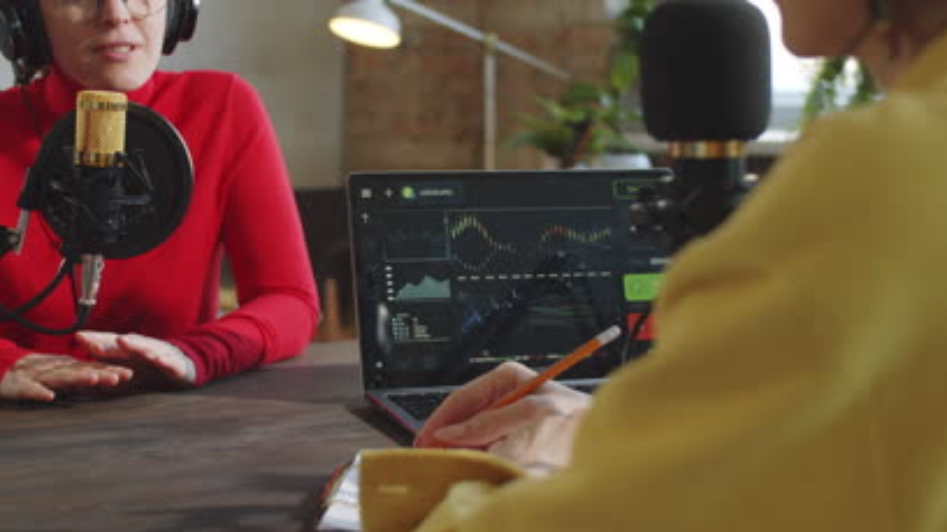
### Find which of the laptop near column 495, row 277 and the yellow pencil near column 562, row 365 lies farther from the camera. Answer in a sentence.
The laptop is deeper.

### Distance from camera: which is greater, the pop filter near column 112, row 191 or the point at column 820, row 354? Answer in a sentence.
The farther one is the pop filter near column 112, row 191.

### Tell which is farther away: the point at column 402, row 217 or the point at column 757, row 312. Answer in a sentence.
The point at column 402, row 217 is further.

